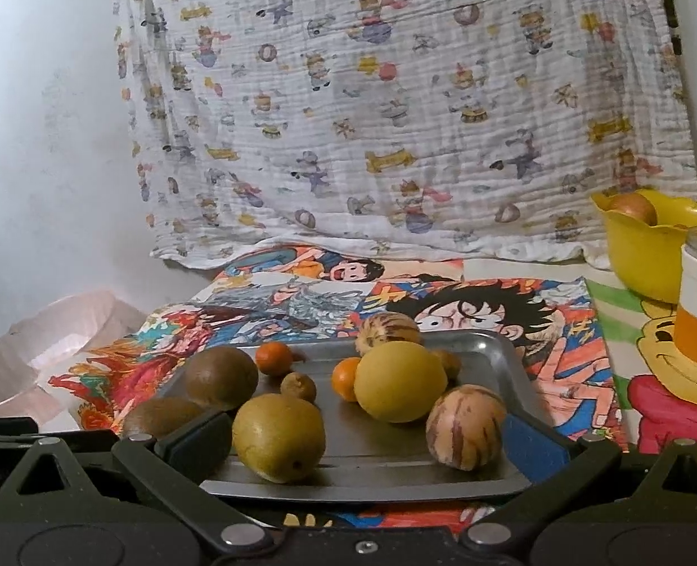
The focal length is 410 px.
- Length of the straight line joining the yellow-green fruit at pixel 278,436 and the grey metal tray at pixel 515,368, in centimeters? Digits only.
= 18.5
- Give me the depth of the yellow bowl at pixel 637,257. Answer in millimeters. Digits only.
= 359
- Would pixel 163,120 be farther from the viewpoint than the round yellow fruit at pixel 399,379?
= yes
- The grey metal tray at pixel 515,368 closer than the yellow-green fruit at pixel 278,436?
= no
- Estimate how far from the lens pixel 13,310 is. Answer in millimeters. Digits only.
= 1517
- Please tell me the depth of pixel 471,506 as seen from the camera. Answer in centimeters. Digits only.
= 19.5
